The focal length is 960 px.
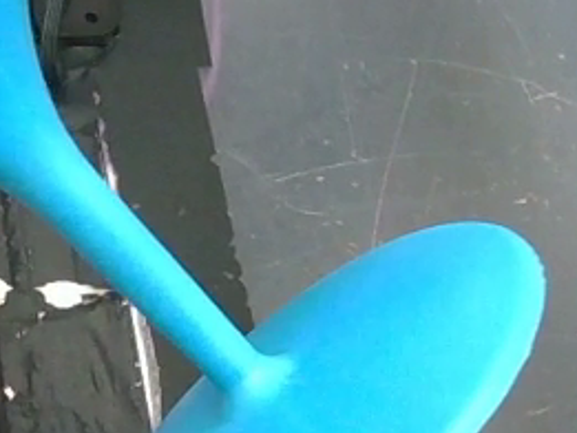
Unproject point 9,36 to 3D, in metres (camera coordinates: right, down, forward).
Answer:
(-0.032, -0.021, 0.110)

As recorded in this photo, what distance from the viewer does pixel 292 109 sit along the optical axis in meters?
0.508

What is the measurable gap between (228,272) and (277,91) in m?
0.107

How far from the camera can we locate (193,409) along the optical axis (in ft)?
0.445

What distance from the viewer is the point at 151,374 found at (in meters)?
0.415

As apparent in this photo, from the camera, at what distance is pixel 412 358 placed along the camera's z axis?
11.1 cm

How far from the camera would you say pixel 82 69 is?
0.469 meters

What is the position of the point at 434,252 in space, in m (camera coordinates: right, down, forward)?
(0.018, 0.005, 0.130)

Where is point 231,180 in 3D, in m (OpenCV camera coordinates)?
(-0.029, -0.017, 0.475)

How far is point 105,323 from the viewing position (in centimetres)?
41.9

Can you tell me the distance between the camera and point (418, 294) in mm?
122

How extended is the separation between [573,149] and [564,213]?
41mm

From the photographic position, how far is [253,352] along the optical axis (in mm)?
129

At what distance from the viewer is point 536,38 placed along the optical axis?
59.1 cm

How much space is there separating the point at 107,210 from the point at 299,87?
40.1 cm

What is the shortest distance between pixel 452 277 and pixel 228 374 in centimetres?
3.0

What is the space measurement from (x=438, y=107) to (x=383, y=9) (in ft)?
0.205
